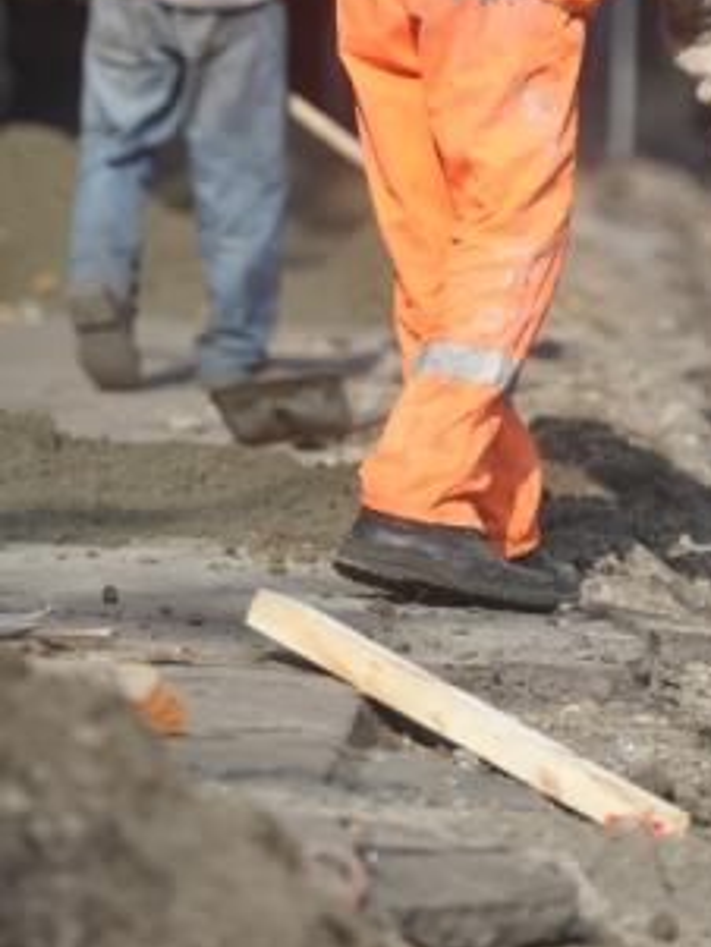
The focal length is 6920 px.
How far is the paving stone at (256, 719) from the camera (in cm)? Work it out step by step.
Edges: (184, 709), (363, 712)
True size ≈ 26.3 cm
Apparent size = √((363 - 184)² + (712 - 709)²) = 179 px
Distance = focal length · true size / apparent size = 6920 · 26.3 / 179 = 1016.7 cm
